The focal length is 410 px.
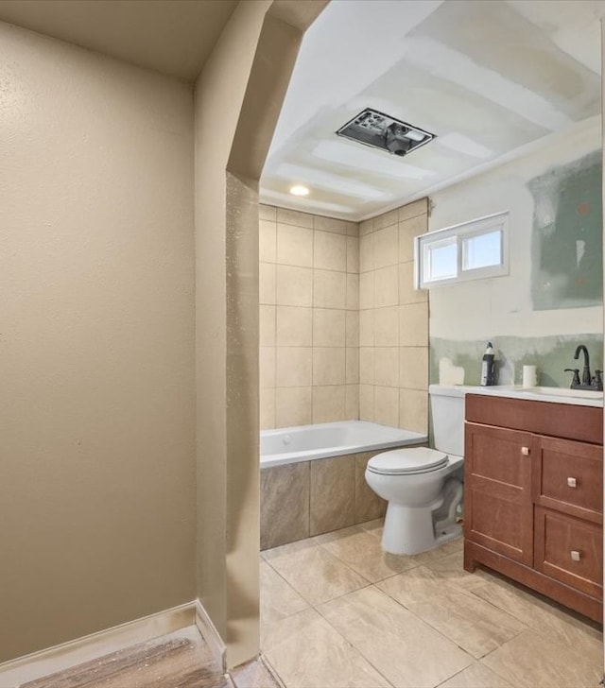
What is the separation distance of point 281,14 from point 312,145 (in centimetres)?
119

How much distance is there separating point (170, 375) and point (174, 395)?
3.2 inches

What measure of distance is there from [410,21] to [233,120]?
0.73m

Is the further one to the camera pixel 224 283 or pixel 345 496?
pixel 345 496

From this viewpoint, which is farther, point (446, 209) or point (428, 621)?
point (446, 209)

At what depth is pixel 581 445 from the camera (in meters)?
1.66

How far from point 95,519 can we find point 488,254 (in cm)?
257

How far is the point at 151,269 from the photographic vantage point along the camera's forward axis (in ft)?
5.24

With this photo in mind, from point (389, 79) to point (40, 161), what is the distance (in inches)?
55.2

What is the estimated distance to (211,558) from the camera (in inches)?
61.2

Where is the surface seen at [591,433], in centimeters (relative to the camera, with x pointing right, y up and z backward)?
(114, -35, -163)

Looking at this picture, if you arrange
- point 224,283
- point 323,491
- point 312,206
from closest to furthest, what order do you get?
point 224,283 → point 323,491 → point 312,206

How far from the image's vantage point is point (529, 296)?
93.3 inches

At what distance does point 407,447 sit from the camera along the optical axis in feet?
9.56

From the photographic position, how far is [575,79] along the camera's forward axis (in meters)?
1.73

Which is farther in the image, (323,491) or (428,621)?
(323,491)

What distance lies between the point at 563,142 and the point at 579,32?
2.73 ft

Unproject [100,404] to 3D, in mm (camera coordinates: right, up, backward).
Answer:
(-738, -223, -1506)

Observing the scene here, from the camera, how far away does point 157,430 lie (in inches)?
63.2

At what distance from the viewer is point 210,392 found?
1.54m

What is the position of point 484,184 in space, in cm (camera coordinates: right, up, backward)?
(117, 102, -264)

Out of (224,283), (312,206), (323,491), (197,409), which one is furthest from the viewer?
(312,206)

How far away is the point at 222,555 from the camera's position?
4.76ft
